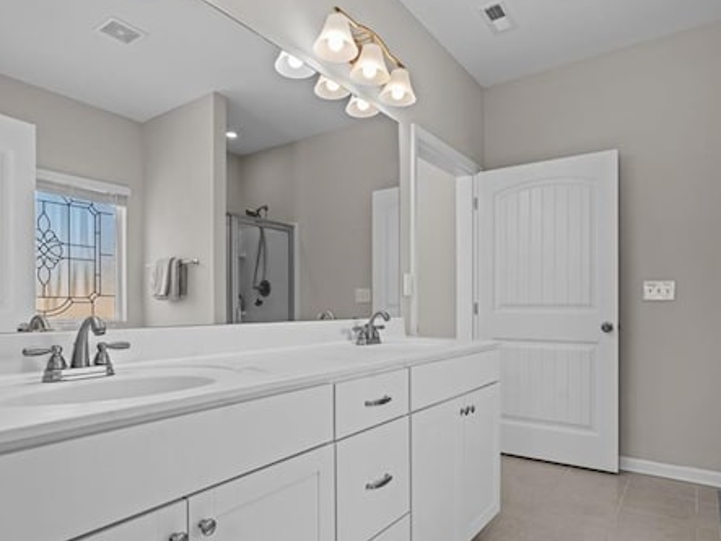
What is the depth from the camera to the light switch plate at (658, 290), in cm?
288.9
